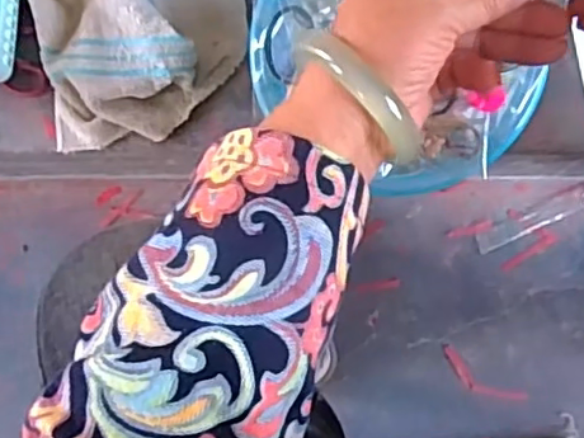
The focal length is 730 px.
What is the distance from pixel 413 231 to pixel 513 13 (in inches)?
18.93

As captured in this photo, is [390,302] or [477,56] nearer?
[477,56]

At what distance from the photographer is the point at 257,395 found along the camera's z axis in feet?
0.98

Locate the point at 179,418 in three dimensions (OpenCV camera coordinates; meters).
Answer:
(-0.044, 0.080, 0.290)

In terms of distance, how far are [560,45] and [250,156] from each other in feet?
0.52

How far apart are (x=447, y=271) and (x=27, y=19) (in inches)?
19.25

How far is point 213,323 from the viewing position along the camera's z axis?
29.4 cm

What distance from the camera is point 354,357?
813mm

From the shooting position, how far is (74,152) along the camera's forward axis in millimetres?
689

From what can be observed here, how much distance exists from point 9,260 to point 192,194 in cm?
65.6

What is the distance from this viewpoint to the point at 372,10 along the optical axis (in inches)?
12.31

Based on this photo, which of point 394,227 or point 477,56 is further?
point 394,227

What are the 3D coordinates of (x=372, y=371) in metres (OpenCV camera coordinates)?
(0.092, 0.172, 0.810)

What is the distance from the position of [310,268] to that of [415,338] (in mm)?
532

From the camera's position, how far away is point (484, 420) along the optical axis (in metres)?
0.79

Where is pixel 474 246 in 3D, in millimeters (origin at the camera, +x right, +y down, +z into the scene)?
(204, 32, 802)

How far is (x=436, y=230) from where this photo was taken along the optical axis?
0.81 meters

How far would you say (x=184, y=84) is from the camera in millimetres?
654

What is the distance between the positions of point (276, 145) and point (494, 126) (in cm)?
29.2

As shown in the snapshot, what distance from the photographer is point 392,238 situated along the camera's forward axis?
2.665 feet
